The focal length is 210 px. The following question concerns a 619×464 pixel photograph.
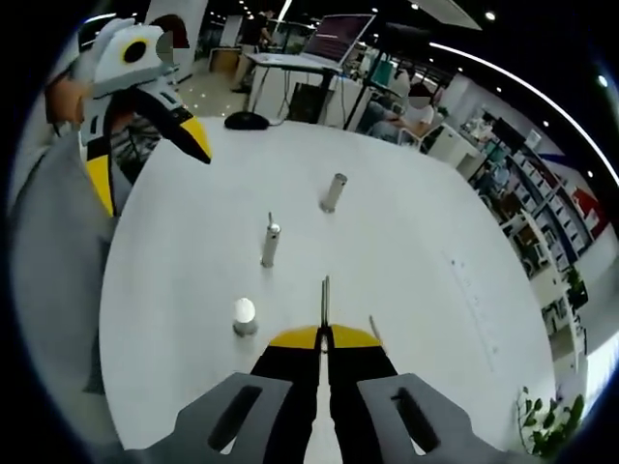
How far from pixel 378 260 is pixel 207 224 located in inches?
9.71

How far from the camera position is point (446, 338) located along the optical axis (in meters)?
0.24

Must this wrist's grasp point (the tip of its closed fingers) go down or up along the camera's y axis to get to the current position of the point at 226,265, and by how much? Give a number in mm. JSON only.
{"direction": "up", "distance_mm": 28}

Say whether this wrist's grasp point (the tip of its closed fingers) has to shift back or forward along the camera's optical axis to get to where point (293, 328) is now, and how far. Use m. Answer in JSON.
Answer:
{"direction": "forward", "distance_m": 0.075}

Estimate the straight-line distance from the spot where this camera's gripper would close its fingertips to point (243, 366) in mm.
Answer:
107

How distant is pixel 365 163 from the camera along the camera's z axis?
0.47m

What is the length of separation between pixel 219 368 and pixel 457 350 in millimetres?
333

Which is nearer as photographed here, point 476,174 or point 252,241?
point 252,241

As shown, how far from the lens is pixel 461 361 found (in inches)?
8.77

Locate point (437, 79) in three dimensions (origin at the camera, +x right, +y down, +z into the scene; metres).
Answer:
(3.197, -4.246, 3.637)

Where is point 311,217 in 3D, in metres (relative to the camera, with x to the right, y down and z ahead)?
(-0.012, -0.028, 0.306)

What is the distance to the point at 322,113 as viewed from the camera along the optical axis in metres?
1.83

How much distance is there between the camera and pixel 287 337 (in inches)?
3.50

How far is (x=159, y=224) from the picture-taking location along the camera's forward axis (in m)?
0.21

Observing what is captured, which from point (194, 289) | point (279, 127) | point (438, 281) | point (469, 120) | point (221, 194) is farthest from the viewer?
point (469, 120)

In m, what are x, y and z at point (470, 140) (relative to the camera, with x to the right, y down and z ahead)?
(3.051, -1.932, 2.984)

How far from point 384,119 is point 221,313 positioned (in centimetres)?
209.3

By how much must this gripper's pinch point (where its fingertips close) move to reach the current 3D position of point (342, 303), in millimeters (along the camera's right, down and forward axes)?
(24, 19, 111)

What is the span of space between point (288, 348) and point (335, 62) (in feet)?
2.31

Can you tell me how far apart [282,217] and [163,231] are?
171 millimetres

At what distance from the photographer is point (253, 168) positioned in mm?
336

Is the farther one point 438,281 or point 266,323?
point 438,281

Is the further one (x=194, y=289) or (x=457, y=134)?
(x=457, y=134)

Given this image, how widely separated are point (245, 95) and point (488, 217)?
3.48 meters

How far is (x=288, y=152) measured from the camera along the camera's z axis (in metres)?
0.40

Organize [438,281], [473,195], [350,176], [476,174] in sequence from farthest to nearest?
[476,174]
[473,195]
[350,176]
[438,281]

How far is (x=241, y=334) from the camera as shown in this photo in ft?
0.58
